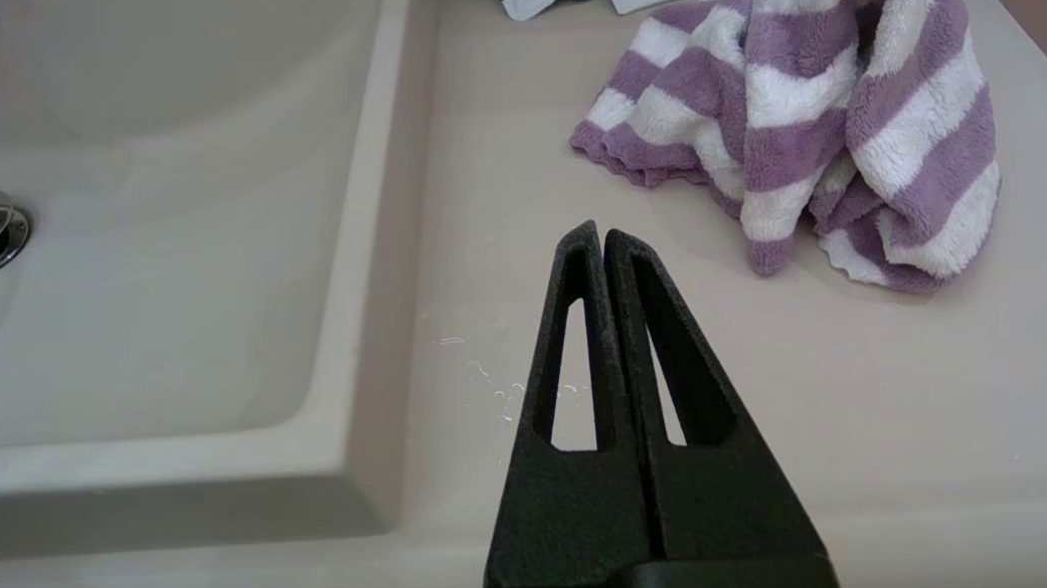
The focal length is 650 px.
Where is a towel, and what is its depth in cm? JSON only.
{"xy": [799, 100], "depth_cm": 26.4}
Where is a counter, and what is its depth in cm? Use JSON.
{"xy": [920, 412], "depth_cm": 25.8}
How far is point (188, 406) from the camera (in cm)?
30.6
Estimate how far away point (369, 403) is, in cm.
23.5
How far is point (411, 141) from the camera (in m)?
0.325
